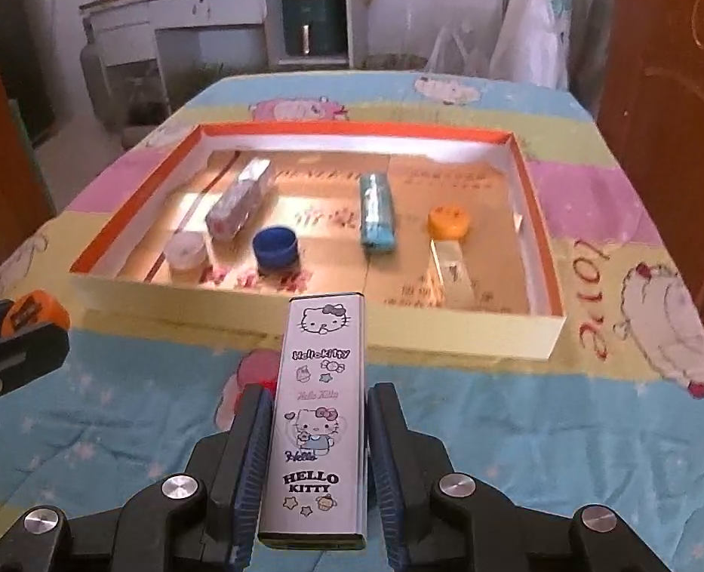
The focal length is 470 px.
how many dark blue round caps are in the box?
there is one dark blue cap in the box.

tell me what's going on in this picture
a gripper is holding a hello kitty case in front of a shallow box with several small items in it, on a colorful cartoon cloth.

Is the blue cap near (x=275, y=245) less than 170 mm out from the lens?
Nope

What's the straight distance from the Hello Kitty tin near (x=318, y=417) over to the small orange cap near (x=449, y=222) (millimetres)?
225 mm

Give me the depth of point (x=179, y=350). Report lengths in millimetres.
255 mm

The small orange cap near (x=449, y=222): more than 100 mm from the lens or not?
Yep

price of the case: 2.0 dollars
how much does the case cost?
2.0 dollars

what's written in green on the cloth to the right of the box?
it says love, but in red

